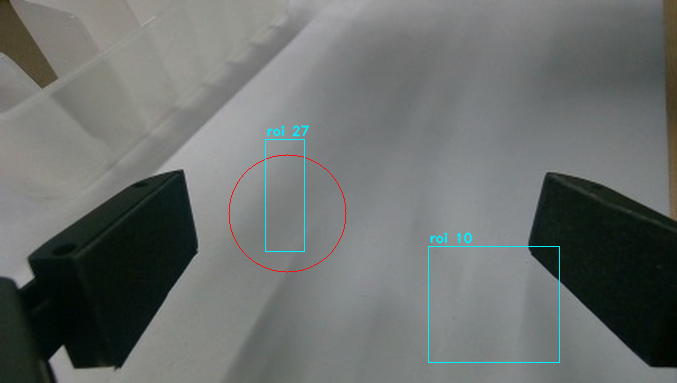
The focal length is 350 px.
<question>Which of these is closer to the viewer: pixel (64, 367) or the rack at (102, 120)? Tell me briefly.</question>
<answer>Pixel (64, 367) is closer.</answer>
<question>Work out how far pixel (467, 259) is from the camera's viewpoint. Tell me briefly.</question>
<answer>139 mm or so.</answer>
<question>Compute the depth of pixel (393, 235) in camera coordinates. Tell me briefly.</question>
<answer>Around 147 mm.</answer>
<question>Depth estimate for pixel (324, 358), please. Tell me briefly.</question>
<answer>Somewhere near 118 mm.</answer>
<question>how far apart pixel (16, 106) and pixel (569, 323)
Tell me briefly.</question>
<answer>approx 213 mm</answer>
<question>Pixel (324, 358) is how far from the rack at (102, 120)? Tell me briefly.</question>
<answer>That's roughly 143 mm.</answer>
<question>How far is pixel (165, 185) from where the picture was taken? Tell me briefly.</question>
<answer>That's 80 mm.</answer>
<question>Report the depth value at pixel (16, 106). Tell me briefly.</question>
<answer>Roughly 125 mm from the viewpoint.</answer>
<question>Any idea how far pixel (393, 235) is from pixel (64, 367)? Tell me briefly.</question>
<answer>My estimate is 117 mm.</answer>
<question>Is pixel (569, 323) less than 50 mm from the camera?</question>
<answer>no</answer>
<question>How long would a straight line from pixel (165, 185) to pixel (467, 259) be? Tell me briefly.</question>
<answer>Roughly 112 mm in a straight line.</answer>
